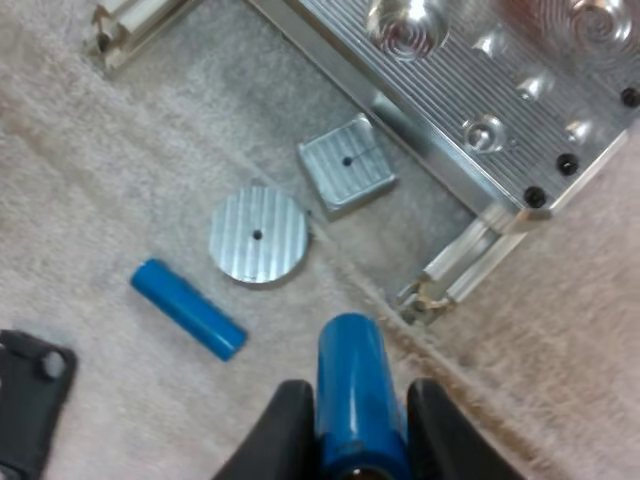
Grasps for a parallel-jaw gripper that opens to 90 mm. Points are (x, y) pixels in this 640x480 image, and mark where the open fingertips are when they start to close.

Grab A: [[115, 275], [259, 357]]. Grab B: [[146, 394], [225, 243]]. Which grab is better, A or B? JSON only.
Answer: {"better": "A", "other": "blocked"}

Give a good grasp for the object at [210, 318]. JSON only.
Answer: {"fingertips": [[126, 260], [256, 362]]}

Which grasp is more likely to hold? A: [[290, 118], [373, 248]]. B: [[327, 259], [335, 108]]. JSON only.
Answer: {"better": "A", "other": "blocked"}

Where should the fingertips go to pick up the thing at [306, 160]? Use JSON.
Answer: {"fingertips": [[294, 124], [395, 226]]}

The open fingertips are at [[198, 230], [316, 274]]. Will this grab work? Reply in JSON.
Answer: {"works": true}

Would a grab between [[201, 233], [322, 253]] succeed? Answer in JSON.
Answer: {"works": true}

